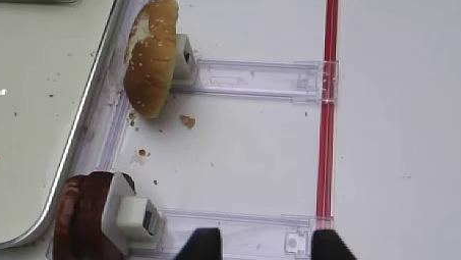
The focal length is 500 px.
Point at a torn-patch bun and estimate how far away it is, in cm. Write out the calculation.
Location: (150, 59)
Edge pixels: (147, 117), (153, 0)
Size in pixels = √((153 - 147)² + (117 - 0)²) = 117 px
Physical size ≈ 8.4 cm
Distance from the camera = focal length · physical size / size in pixels = 500 · 8.4 / 117 = 35.9 cm
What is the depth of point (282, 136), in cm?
38.1
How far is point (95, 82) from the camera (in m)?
0.408
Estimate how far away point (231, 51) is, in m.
0.425
